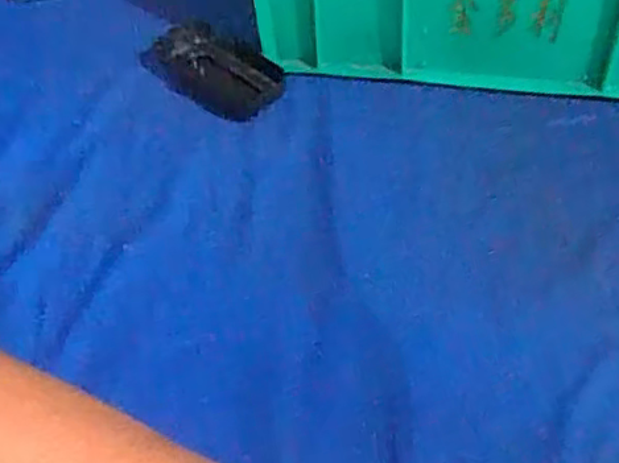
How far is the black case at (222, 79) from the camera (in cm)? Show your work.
Edges: (159, 36), (271, 104)
Physical size: about 10.4 cm
Size in the image = sqrt((271 - 159)^2 + (104 - 36)^2) = 131 px
Focal length: about 740 px
Distance from the camera = focal length * physical size / size in the image = 740 * 10.4 / 131 = 58.7 cm
